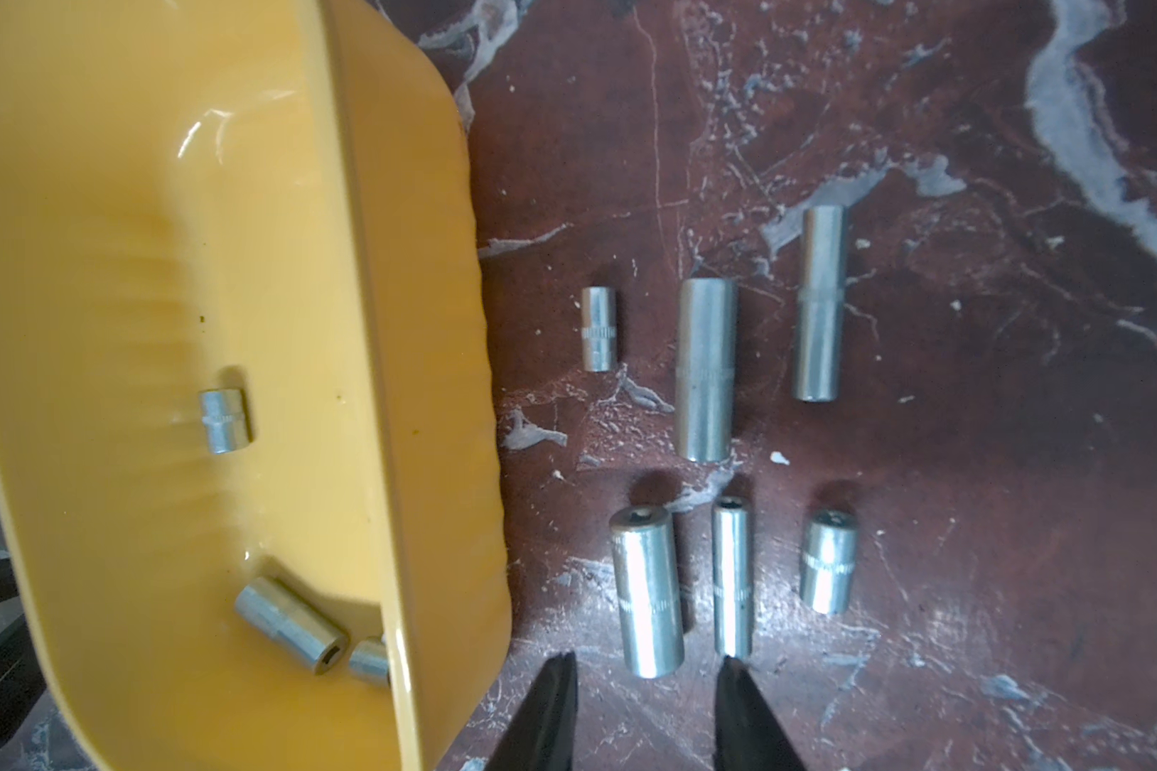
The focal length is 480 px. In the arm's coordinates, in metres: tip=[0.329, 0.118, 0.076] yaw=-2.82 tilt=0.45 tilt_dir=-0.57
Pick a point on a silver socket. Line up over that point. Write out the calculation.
Silver socket: pixel (639, 526)
Where the gripper would land: (701, 548)
Gap right in the picture ≈ -0.016 m
Gap up in the picture ≈ 0.012 m
Picture right, in the arm's axes = (cos(yaw), sin(yaw)) = (cos(-2.82), sin(-2.82)) = (-0.949, -0.316)
Picture up, in the arm's axes = (-sin(yaw), cos(yaw)) = (0.316, -0.949)
Move = gap right × picture right + gap up × picture up = -0.016 × (-0.949, -0.316) + 0.012 × (0.316, -0.949) = (0.019, -0.006) m
New position = tip + move = (0.329, 0.118) + (0.019, -0.006) = (0.348, 0.112) m
Distance to move = √(0.019² + (-0.006)²) = 0.01992 m
Lined up already (within 0.02 m)? 0.01992 < 0.02, so yes
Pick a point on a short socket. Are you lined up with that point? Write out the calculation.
Short socket: pixel (833, 534)
Where the gripper would land: (701, 548)
Gap right in the picture ≈ 0.039 m
Gap up in the picture ≈ 0.015 m
Picture right, in the arm's axes = (cos(yaw), sin(yaw)) = (cos(-2.82), sin(-2.82)) = (-0.949, -0.316)
Picture up, in the arm's axes = (-sin(yaw), cos(yaw)) = (0.316, -0.949)
Move = gap right × picture right + gap up × picture up = 0.039 × (-0.949, -0.316) + 0.015 × (0.316, -0.949) = (-0.032, -0.027) m
New position = tip + move = (0.329, 0.118) + (-0.032, -0.027) = (0.297, 0.091) m
Distance to move = √((-0.032)² + (-0.027)²) = 0.042 m
Lined up (within 0.02 m)? 0.042 ≥ 0.02, so no
